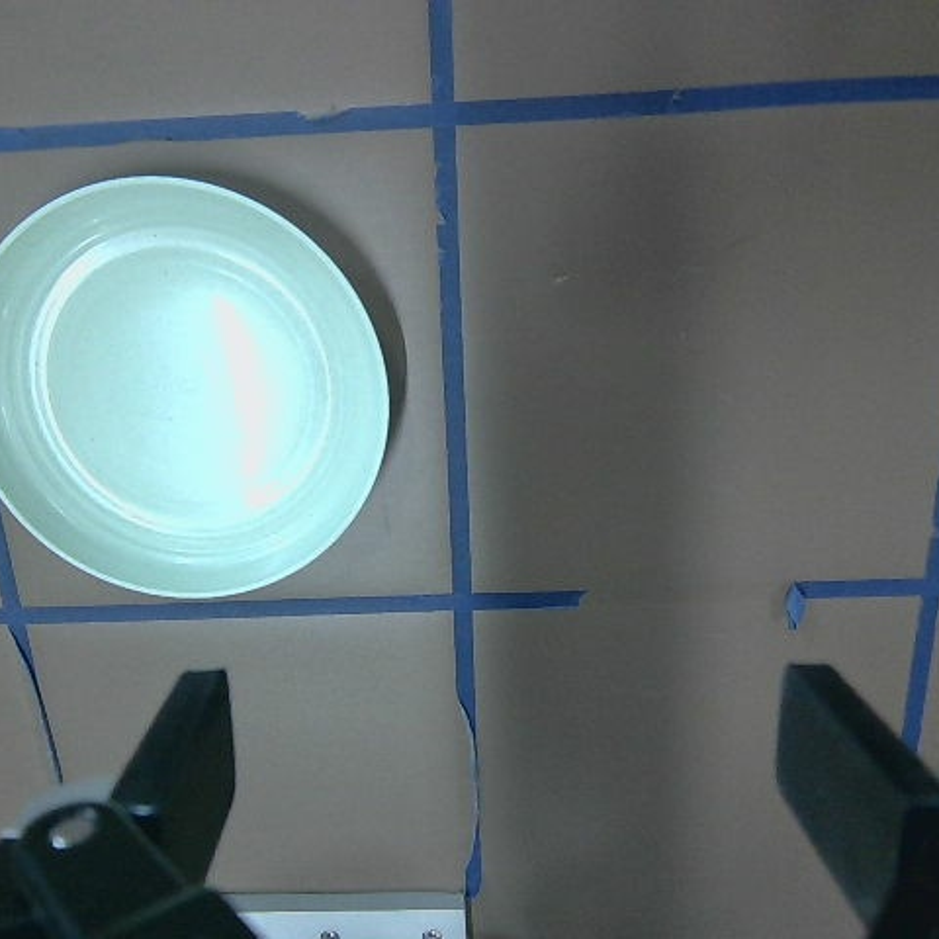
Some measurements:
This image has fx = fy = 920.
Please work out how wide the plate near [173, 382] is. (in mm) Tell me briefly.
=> Just about 198 mm.
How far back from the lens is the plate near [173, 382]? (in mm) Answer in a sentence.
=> I'd estimate 436 mm.
